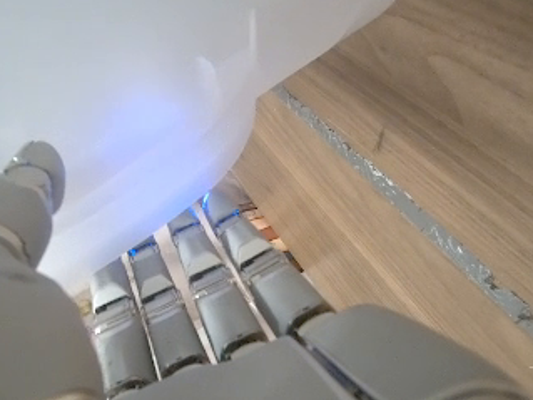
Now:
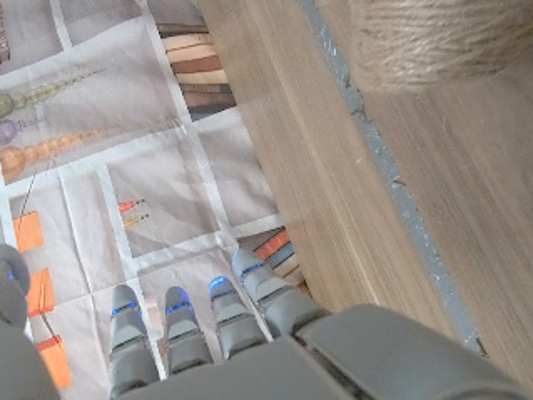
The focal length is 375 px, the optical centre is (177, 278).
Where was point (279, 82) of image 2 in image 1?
[368, 263]
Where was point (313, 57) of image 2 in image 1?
[421, 249]
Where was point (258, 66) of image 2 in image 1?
[331, 243]
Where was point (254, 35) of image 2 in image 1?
[322, 218]
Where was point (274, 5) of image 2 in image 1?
[349, 197]
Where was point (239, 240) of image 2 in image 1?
out of view
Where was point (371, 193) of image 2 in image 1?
out of view
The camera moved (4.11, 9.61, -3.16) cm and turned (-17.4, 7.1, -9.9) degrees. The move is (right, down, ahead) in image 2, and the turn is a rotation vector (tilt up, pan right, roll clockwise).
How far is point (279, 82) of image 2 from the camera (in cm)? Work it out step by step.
Same point in image 1: (368, 263)
Lens distortion: small, but non-square pixels can throw off triangulation
Depth by eye ≈ 40.7 cm
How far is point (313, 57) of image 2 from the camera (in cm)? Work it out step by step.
Same point in image 1: (421, 249)
Lens distortion: small, but non-square pixels can throw off triangulation
Depth by eye ≈ 32.3 cm
